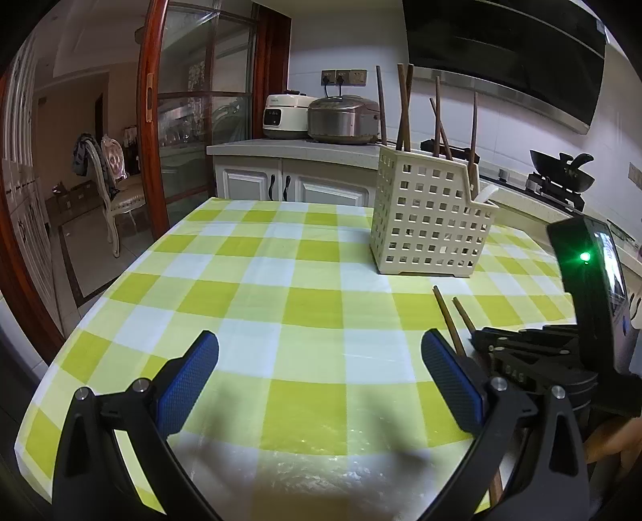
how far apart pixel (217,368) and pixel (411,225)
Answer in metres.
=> 0.239 metres
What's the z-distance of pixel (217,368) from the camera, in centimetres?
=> 17.3 centimetres
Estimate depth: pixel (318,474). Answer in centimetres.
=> 11.0 centimetres
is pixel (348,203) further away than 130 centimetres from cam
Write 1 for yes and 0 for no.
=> 0
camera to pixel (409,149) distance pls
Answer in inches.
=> 8.5 inches
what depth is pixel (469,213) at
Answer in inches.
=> 9.8 inches
